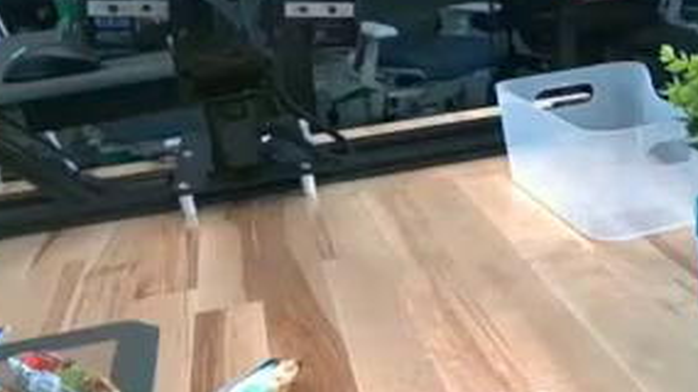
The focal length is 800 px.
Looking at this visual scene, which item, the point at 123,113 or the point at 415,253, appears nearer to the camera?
the point at 415,253

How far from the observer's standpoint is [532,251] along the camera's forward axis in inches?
21.20

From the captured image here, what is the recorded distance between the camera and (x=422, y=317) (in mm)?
469

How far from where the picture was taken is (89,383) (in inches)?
15.62

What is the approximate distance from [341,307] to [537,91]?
316 millimetres

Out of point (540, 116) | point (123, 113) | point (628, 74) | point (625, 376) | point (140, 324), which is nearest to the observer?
point (625, 376)

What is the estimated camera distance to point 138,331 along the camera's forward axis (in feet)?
1.654

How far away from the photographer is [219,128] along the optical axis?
0.714 meters

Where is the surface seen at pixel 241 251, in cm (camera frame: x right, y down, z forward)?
(-7.9, 4.2, 60.8)

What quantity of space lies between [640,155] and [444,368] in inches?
8.42

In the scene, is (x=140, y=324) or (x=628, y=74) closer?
(x=140, y=324)

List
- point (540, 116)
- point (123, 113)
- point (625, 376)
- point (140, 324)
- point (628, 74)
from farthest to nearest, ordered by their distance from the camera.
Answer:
point (123, 113) > point (628, 74) > point (540, 116) > point (140, 324) > point (625, 376)

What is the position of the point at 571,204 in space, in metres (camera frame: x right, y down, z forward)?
(0.160, 0.006, 0.560)

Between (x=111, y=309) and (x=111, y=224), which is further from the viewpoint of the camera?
(x=111, y=224)

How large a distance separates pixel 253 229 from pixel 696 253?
0.339m

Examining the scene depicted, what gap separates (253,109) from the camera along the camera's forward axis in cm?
71.5

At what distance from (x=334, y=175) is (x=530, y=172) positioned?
19.5 centimetres

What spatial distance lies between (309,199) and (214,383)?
11.45 inches

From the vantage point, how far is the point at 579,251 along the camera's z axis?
1.734ft

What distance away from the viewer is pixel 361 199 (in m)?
0.685

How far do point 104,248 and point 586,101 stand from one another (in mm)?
433

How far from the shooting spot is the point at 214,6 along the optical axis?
52.3cm

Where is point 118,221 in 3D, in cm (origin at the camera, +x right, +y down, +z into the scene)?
(-19.7, 2.4, 71.7)
